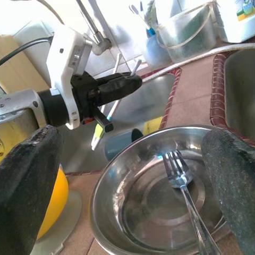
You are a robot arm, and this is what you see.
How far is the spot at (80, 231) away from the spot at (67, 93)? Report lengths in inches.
5.8
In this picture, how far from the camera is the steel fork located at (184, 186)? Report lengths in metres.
0.200
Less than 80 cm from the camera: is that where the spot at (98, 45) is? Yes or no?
yes
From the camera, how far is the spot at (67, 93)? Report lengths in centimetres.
23.2
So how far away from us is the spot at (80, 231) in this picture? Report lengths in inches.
8.8
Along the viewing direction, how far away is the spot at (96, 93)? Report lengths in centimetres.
25.7
